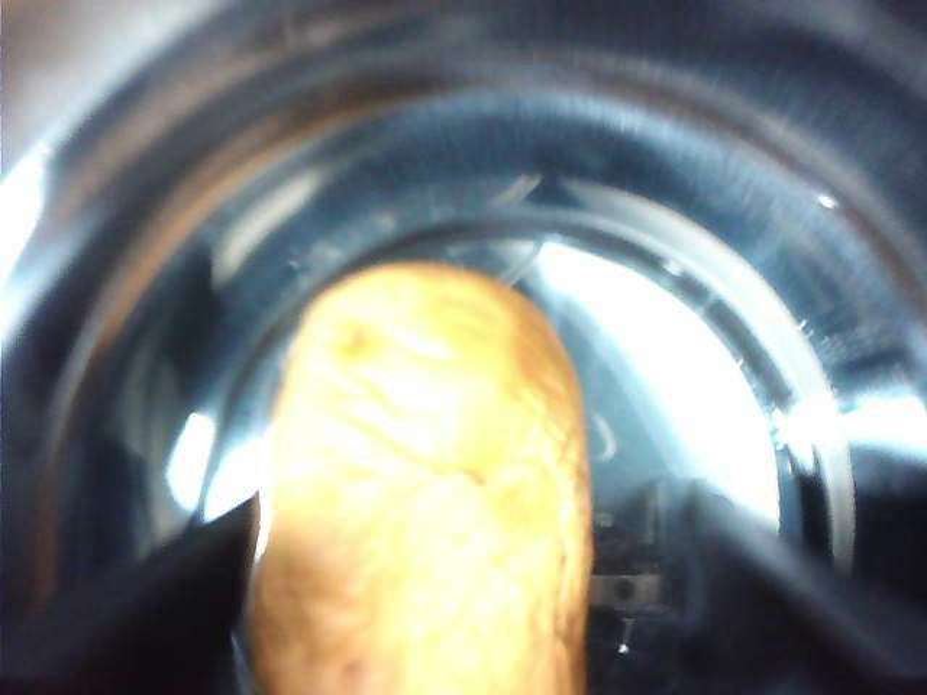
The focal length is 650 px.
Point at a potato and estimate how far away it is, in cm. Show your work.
Location: (423, 568)
Opposite edges: (270, 478), (587, 478)
Size in the image = 587 - 270 = 317 px
True size ≈ 4.4 cm
Depth = focal length × true size / size in the image = 650 × 4.4 / 317 = 9.0 cm
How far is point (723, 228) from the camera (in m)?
0.12
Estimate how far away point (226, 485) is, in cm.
13.5
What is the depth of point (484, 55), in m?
0.11
